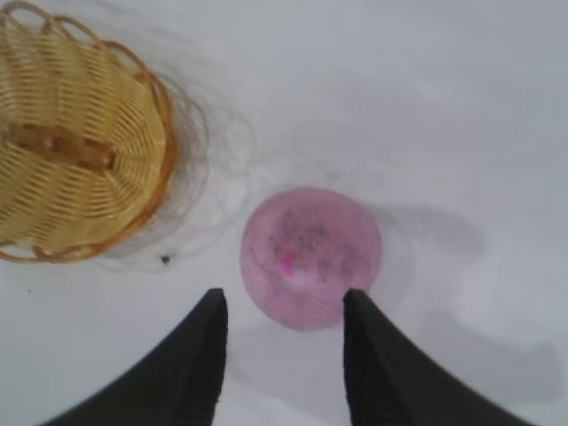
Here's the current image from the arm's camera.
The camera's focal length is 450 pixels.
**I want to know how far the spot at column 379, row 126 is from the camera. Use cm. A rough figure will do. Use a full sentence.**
From where the picture was taken, the spot at column 379, row 126 is about 22cm away.

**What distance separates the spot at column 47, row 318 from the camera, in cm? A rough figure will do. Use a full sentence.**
Along the camera's viewing axis, the spot at column 47, row 318 is 25cm out.

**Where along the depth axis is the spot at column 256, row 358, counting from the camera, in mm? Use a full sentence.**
The z-distance from the camera to the spot at column 256, row 358 is 219mm.

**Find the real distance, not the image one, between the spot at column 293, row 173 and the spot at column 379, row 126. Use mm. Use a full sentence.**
As the crow flies, the spot at column 293, row 173 to the spot at column 379, row 126 is 48mm.

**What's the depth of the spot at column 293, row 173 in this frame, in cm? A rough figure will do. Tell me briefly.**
The spot at column 293, row 173 sits 23cm from the camera.

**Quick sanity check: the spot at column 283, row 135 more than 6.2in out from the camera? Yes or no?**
Yes.

